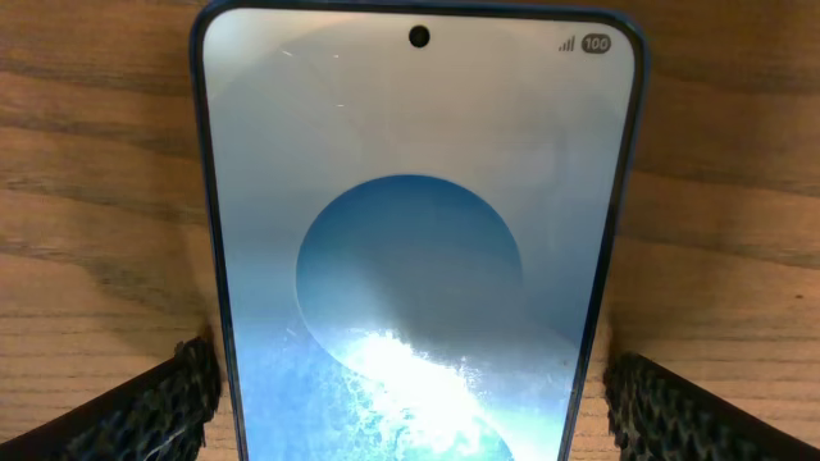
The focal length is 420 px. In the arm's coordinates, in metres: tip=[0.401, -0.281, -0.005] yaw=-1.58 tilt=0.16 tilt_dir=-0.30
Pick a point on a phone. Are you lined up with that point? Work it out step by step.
Phone: pixel (417, 127)
Going straight down, the gripper lands at: (408, 378)
Offset right in the image ≈ 0.001 m
Offset up in the image ≈ 0.056 m
Image right, in the arm's axes = (cos(yaw), sin(yaw)) = (cos(-1.58), sin(-1.58)) = (-0.009, -1.000)
Image up, in the arm's axes = (-sin(yaw), cos(yaw)) = (1.000, -0.009)
Move = offset right * image right + offset up * image up = 0.001 * (-0.009, -1.000) + 0.056 * (1.000, -0.009) = (0.056, -0.002) m
Target = tip + move = (0.401, -0.281) + (0.056, -0.002) = (0.457, -0.283) m
Distance to move = sqrt(0.056^2 + (-0.002)^2) = 0.056 m
Lined up (within 0.02 m)? 0.056 >= 0.02, so no
